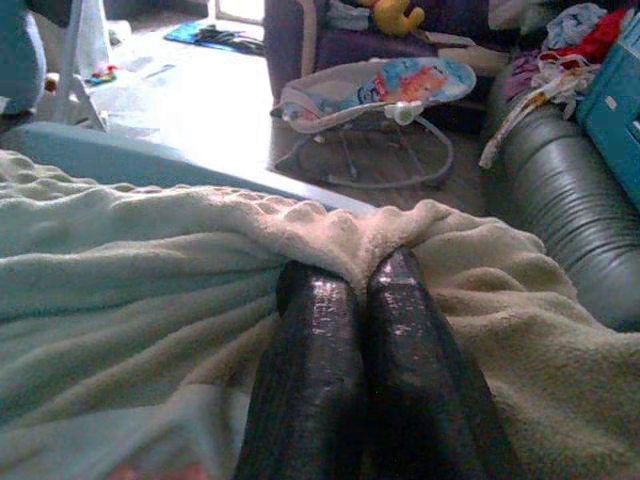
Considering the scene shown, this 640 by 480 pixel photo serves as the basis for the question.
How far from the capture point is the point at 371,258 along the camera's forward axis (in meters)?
0.085

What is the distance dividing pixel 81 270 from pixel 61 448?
42 millimetres

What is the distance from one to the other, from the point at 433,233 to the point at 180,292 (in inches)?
2.80

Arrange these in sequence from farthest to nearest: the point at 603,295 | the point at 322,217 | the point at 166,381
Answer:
the point at 603,295 → the point at 322,217 → the point at 166,381

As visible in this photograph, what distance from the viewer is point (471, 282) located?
0.107m

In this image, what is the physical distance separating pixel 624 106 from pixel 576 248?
33.8 cm

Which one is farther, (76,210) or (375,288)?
(76,210)

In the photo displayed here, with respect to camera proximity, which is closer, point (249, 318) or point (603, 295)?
point (249, 318)

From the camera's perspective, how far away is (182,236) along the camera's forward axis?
0.108 meters

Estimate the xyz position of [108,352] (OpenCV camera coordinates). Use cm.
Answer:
(-4.7, 2.6, 9.0)

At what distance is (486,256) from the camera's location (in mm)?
117

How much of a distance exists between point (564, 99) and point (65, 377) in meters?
1.246

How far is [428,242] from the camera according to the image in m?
0.111

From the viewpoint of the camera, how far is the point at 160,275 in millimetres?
102

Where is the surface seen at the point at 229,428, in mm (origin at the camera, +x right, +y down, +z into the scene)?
(-16, 35, 73)

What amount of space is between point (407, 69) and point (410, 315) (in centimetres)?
162.2

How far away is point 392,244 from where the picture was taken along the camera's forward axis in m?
0.095

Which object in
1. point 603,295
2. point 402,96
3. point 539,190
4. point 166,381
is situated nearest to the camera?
point 166,381

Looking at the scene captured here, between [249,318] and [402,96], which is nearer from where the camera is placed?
[249,318]

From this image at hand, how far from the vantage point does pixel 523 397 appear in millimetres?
72

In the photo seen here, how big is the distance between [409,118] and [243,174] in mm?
1042

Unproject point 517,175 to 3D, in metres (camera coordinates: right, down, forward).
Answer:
(0.506, -0.155, 1.032)

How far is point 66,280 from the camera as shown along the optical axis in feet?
0.327
